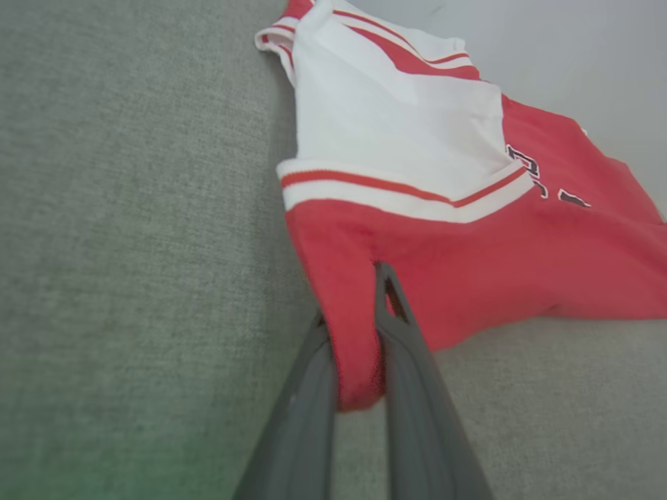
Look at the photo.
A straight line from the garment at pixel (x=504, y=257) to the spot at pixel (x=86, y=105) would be 0.177 metres long.
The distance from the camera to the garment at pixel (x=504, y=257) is 0.160 metres.
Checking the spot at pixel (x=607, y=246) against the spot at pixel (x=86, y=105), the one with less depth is the spot at pixel (x=86, y=105).
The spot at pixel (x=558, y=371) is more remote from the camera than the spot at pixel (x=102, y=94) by 0.044 metres.
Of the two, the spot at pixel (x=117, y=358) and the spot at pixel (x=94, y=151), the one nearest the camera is the spot at pixel (x=117, y=358).
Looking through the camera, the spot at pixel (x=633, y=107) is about 0.529 metres away.
